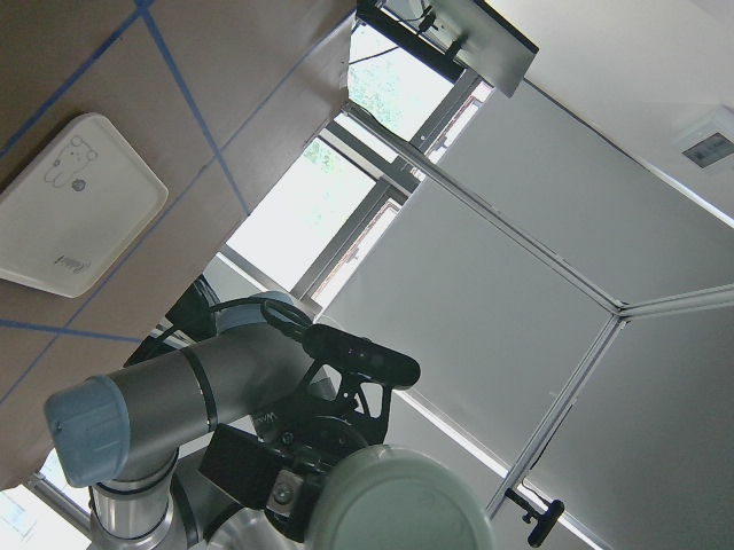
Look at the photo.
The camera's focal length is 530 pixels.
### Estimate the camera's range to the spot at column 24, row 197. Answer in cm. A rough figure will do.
59 cm

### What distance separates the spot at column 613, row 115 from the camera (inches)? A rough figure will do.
105 in

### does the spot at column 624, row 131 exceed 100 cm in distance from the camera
Yep

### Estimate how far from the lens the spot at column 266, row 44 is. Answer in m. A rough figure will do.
0.84 m

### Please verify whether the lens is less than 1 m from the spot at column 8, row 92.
Yep

